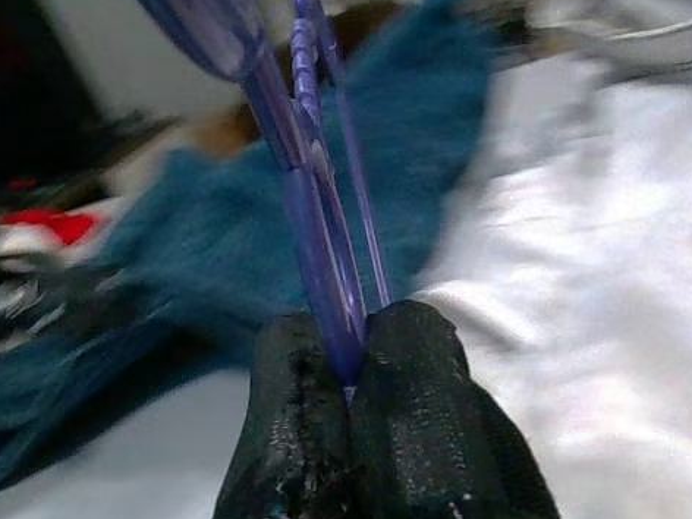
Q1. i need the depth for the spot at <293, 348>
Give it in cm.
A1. Around 7.9cm.

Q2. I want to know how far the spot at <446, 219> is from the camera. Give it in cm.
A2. Around 33.0cm.

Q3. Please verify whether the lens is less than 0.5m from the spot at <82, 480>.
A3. Yes.

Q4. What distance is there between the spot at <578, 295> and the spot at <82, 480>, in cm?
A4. Around 24.0cm.

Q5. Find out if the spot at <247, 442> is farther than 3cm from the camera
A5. Yes.

